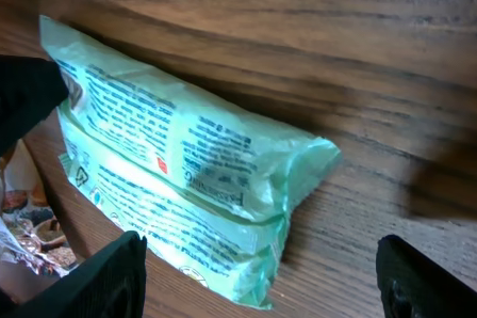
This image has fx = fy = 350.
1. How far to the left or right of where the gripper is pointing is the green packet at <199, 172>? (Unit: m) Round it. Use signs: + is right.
-0.02
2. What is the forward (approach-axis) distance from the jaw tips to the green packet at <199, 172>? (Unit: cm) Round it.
2
